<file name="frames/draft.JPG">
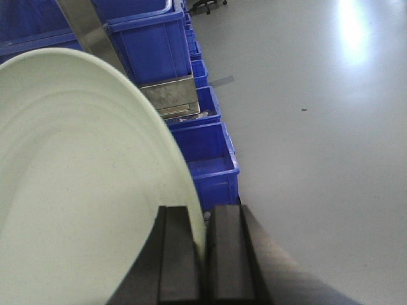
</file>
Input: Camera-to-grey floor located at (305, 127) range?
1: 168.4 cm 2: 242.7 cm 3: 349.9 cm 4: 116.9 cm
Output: 1
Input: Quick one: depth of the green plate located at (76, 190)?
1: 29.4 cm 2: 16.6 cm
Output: 2
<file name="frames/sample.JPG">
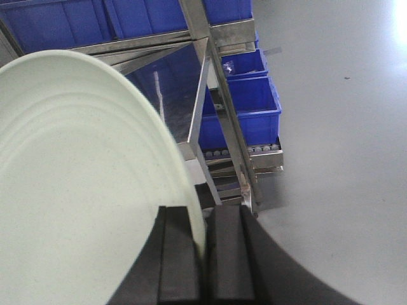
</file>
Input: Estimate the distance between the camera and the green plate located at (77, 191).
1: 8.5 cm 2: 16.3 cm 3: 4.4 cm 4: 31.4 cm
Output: 2
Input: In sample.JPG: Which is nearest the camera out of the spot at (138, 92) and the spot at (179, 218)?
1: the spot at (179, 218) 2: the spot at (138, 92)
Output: 1
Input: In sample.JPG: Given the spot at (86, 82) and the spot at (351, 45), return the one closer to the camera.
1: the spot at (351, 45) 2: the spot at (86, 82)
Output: 2
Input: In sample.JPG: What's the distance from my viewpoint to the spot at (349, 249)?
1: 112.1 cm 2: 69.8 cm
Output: 1
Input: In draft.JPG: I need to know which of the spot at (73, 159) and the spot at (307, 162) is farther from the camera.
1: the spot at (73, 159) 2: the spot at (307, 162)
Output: 2
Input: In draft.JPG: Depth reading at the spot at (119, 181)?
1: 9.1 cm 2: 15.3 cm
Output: 2
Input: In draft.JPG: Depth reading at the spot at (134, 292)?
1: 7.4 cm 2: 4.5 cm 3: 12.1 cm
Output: 1
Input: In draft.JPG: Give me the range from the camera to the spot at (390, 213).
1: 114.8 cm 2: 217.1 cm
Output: 1
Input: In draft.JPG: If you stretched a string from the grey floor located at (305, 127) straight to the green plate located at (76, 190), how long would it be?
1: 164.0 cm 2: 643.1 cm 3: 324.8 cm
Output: 1
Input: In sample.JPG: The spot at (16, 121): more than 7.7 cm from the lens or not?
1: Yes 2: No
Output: 1
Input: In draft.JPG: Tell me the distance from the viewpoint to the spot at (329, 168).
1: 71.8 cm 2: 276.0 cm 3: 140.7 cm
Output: 3
